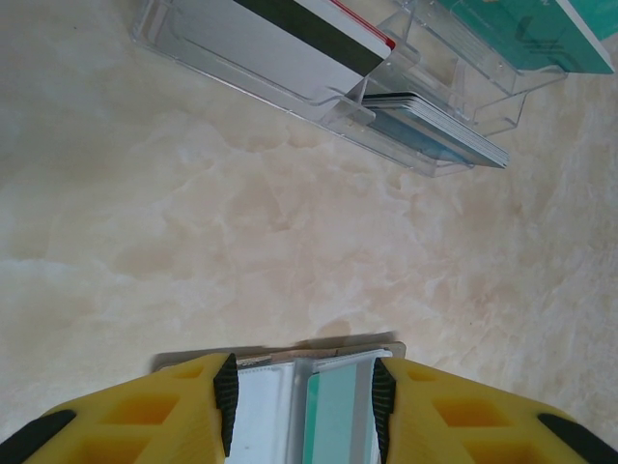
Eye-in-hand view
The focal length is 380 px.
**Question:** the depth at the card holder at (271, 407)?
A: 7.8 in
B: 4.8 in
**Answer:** A

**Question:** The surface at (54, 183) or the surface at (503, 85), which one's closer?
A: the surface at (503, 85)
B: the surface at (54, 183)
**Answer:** B

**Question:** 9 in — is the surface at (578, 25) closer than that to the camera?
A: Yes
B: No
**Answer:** A

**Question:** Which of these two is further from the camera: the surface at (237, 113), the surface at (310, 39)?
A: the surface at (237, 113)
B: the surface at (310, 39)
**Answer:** A

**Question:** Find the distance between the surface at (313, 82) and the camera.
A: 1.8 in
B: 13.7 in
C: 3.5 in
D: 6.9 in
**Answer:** D

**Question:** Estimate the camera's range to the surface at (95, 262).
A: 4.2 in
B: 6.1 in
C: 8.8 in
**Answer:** B

